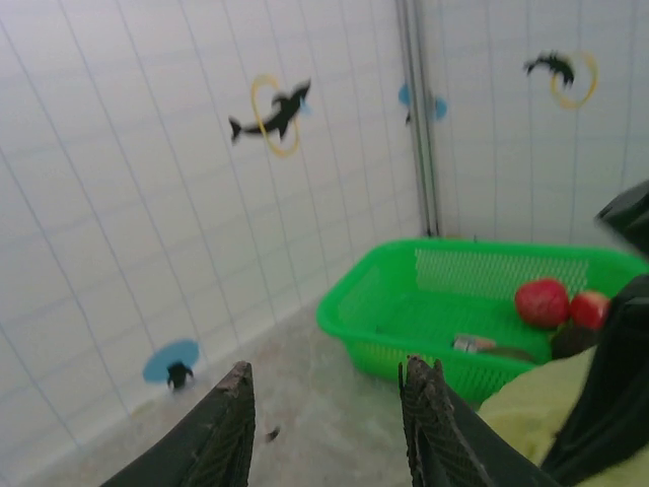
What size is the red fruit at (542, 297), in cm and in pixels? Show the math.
True size ≈ 6.3 cm
Edges: (542, 279), (542, 327)
Size in the image = 327 - 279 = 48 px
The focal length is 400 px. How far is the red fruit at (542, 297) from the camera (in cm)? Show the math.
Depth = focal length × true size / size in the image = 400 × 6.3 / 48 = 52.5 cm
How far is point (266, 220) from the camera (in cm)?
67.6
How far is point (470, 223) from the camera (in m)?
0.885
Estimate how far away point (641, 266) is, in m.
0.474
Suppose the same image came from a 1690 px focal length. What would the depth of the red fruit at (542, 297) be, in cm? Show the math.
Depth = focal length × true size / size in the image = 1690 × 6.3 / 48 = 221.8 cm
